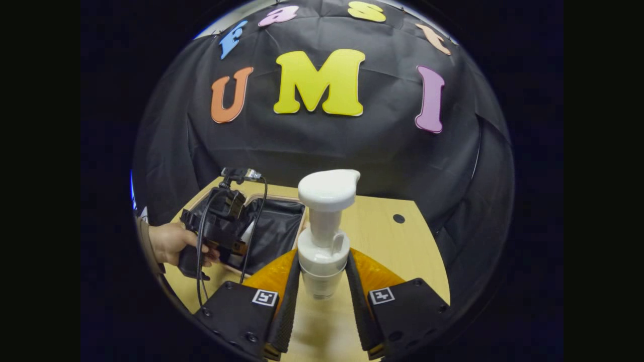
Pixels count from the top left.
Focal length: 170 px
Please tell me the depth of the white pump bottle at <324, 221> as seen from the camera. I need it in inches. 3.8 inches.
Give the 3D distance separating the wooden table at <387, 236> and the suitcase at <274, 229>. I need it in inches. 14.8 inches.
Of the two, the suitcase at <274, 229> and the spot at pixel <238, 123>, which is closest to the camera? The suitcase at <274, 229>.
what is distance between the white pump bottle at <324, 221> and the spot at pixel <319, 170>
I need it in inches. 25.0 inches.
Does the spot at pixel <244, 120> appear deeper in the image than the wooden table at <387, 236>? (Y/N) Y.
farther from camera: the spot at pixel <281, 276> or the spot at pixel <319, 170>? The spot at pixel <319, 170>.
distance the spot at pixel <412, 194> and the spot at pixel <317, 104>
I need it in inches. 24.9 inches.
